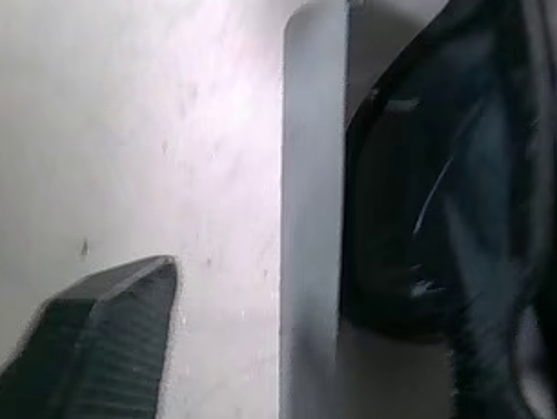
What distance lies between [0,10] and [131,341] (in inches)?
7.19

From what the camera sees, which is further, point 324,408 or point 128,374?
point 324,408

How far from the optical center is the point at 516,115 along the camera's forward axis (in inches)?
4.31

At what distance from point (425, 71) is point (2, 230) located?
4.94 inches

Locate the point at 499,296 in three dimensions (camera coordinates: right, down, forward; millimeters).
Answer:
(31, 12, 99)

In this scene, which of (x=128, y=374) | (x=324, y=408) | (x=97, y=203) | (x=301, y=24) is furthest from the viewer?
(x=97, y=203)

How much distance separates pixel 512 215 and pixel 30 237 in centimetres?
13.2

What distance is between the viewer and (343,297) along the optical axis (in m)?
0.115

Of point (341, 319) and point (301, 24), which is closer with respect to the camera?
point (341, 319)

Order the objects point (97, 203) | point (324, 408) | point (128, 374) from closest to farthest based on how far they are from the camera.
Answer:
point (128, 374) < point (324, 408) < point (97, 203)

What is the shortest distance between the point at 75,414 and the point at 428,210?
64 millimetres

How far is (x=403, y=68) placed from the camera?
126mm

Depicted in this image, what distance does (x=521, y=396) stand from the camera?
0.305 feet

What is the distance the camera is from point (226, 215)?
0.543ft

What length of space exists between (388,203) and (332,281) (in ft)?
0.051

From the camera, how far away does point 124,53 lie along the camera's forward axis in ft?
0.658

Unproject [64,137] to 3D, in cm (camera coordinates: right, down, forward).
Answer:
(-5.7, -1.9, 19.9)

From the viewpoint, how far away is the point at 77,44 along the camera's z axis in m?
0.211

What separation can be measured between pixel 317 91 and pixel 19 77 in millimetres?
117

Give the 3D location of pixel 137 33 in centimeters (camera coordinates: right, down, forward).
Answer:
(-3.8, -4.8, 20.1)

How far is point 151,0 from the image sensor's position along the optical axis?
20.4cm

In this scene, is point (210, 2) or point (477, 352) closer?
point (477, 352)

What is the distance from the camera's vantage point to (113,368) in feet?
0.251
